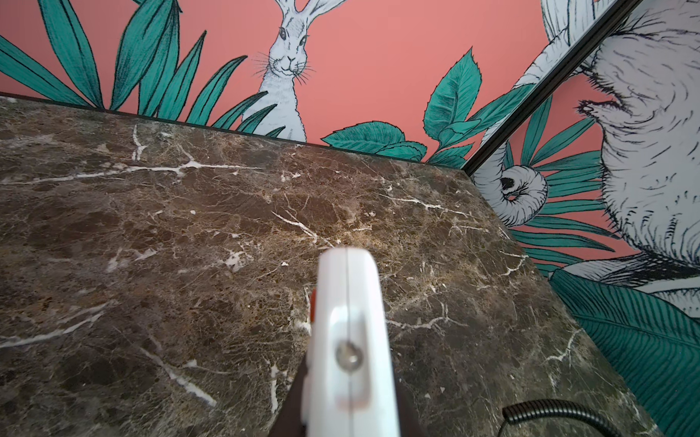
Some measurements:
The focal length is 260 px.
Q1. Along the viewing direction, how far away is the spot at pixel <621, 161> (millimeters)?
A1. Close to 592 mm.

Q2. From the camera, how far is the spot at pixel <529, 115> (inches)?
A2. Looks like 29.3 in.

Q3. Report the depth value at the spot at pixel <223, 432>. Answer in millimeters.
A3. It's roughly 228 mm from the lens.

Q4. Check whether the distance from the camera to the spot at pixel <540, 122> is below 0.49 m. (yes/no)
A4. no

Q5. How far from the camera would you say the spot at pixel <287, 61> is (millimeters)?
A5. That's 439 mm.

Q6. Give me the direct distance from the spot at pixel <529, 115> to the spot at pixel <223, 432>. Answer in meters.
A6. Approximately 0.929 m.

